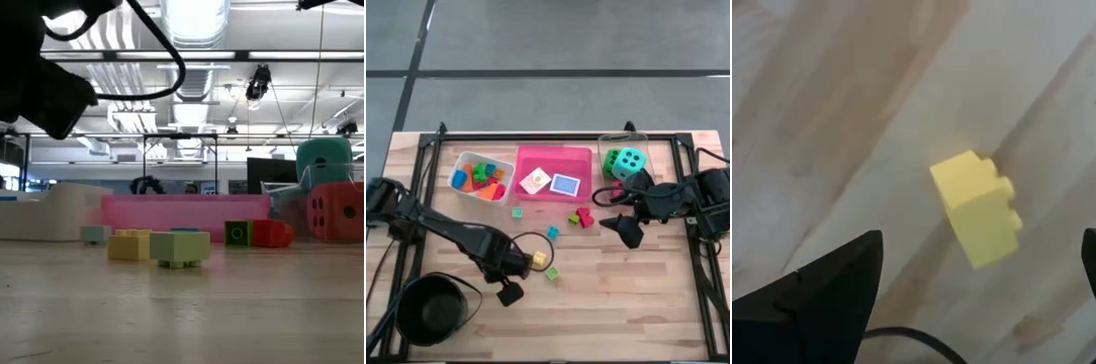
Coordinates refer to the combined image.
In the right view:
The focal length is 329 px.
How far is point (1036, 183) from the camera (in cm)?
15.4
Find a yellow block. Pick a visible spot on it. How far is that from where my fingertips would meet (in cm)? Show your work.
Where the fingertips would meet: at (985, 242), depth: about 11.0 cm
Yellow block: at (977, 208), depth: about 11.3 cm
Forward = object depth - fingertip depth = 11.3 - 11.0 = 0.3 cm
Right of the fingertips: about -0.3 cm
Down from the fingertips: about -1.1 cm
Total distance = sqrt(forward^2 + right^2 + down^2) = sqrt(0.3^2 + (-0.3)^2 + (-1.1)^2) = 1.2 cm
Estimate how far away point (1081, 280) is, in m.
0.200
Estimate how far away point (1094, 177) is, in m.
0.162
